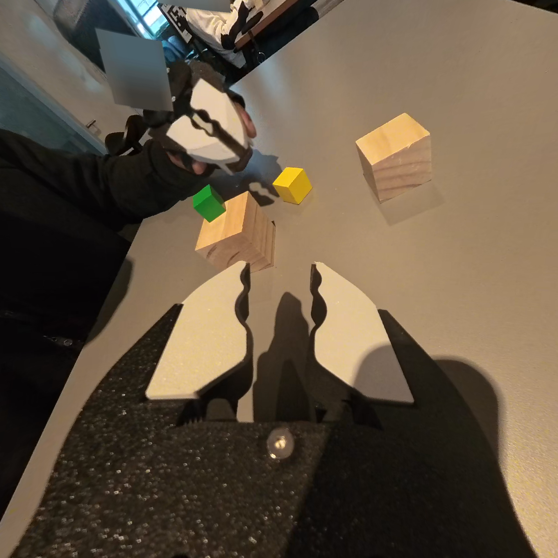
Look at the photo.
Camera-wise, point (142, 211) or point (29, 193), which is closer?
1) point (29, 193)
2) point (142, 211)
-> 1) point (29, 193)
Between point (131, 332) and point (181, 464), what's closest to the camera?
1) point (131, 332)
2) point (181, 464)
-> 2) point (181, 464)
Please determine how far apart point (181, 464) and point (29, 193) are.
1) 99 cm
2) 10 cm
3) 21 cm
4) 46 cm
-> 4) 46 cm
